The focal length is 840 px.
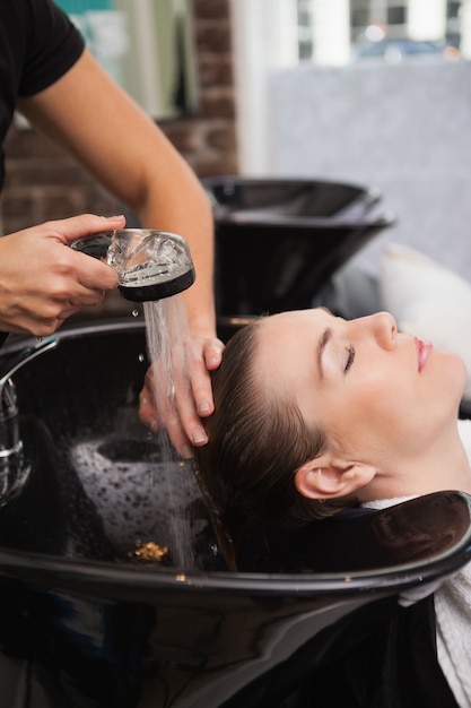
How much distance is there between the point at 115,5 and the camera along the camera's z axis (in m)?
2.77

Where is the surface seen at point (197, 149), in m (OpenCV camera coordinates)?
(-0.14, -0.72, 2.98)

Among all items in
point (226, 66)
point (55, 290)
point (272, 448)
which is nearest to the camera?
point (55, 290)

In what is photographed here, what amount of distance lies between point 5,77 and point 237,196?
41.3 inches

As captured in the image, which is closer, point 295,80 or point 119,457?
point 119,457

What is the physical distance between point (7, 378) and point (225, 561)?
36 centimetres

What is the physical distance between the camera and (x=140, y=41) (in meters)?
2.82

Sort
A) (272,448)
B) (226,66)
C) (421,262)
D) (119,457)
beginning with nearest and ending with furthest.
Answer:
(272,448) < (119,457) < (421,262) < (226,66)

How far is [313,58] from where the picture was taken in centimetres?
322

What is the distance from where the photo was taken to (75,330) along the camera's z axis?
47.4 inches

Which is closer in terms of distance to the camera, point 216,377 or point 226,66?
point 216,377

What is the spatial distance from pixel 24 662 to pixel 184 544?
1.18 feet

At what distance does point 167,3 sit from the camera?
2756 mm

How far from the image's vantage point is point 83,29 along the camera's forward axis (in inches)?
110

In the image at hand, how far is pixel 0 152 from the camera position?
1282mm

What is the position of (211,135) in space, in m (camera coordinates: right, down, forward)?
(-0.08, -0.77, 2.97)

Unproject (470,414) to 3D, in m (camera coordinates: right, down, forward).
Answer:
(0.34, 0.09, 1.22)

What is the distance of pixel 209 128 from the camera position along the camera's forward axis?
297 centimetres

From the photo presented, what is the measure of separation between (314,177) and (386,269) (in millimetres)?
1459

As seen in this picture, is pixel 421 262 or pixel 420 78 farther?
pixel 420 78

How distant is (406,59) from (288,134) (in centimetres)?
51

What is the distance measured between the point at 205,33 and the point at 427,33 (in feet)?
2.94

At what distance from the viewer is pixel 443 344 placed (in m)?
1.43
